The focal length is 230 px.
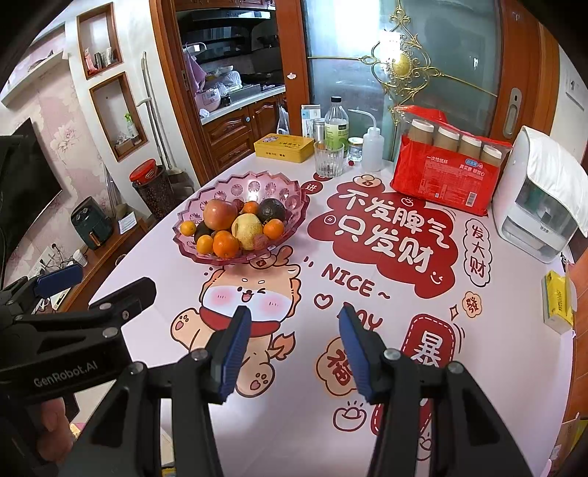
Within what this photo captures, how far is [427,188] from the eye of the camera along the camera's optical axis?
466 millimetres

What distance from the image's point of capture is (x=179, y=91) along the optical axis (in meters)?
0.879

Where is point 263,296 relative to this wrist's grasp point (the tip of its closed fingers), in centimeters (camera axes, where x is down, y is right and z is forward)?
(3.8, -5.4, 24.5)

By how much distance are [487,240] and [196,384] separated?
0.611 meters

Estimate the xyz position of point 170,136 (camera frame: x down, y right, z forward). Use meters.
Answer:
(-0.774, -0.828, 1.185)

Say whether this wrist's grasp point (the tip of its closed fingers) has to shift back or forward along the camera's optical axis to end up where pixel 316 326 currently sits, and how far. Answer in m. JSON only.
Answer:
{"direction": "forward", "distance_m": 0.203}

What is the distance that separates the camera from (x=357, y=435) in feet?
0.718

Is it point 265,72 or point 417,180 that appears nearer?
point 417,180

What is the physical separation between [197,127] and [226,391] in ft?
4.630

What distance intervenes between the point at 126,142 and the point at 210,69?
3.184ft

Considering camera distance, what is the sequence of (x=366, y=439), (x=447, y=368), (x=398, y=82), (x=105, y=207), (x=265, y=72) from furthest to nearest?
(x=265, y=72) > (x=105, y=207) > (x=398, y=82) > (x=366, y=439) > (x=447, y=368)

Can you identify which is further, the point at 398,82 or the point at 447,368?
the point at 398,82

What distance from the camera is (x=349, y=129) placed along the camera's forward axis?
0.644 metres

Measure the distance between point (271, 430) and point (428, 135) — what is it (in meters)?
0.619

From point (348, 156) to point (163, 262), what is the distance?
0.597 m

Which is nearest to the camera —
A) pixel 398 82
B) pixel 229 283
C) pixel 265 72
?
pixel 229 283

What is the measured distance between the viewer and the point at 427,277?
14.35 inches

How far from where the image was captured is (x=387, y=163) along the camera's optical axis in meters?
0.630

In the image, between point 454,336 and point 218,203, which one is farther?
point 218,203

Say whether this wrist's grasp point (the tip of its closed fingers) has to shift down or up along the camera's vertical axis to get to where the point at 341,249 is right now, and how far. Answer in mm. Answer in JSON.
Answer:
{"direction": "up", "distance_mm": 43}

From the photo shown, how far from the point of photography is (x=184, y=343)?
324 millimetres

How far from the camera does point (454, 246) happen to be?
0.401m

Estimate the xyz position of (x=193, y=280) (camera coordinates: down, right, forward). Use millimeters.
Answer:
(55, -198, 406)

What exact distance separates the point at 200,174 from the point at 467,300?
1.502 meters

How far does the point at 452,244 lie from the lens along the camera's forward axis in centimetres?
40.5

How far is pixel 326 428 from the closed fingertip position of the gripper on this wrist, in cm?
22.8

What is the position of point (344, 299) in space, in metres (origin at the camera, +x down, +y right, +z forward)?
(0.077, 0.082, 0.357)
